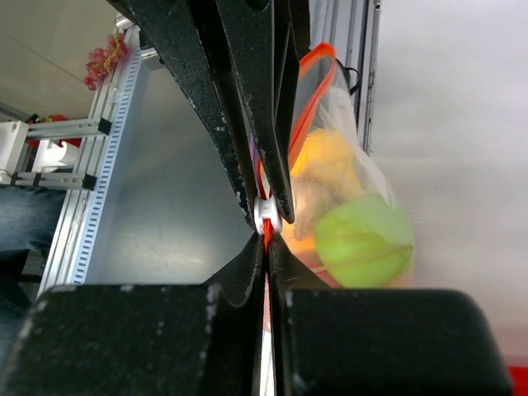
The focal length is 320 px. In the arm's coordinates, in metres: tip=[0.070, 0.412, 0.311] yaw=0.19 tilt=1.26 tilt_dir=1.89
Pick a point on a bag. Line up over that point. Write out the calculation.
Bag: at (351, 231)
Spot straight below the gripper: (336, 275)
Offset right in the image ≈ 0.017 m
Offset up in the image ≈ 0.037 m
Image right, in the arm's axes = (cos(yaw), sin(yaw)) = (cos(0.19), sin(0.19)) = (0.982, 0.189)
Image up, in the arm's axes = (-sin(yaw), cos(yaw)) = (-0.189, 0.982)
Move = offset right * image right + offset up * image up = 0.017 * (0.982, 0.189) + 0.037 * (-0.189, 0.982) = (0.010, 0.040) m
Goal = tip + move = (0.070, 0.412) + (0.010, 0.040) = (0.080, 0.452) m
Distance to move = sqrt(0.010^2 + 0.040^2) = 0.041 m
Already lined up (within 0.02 m)? 0.041 >= 0.02, so no
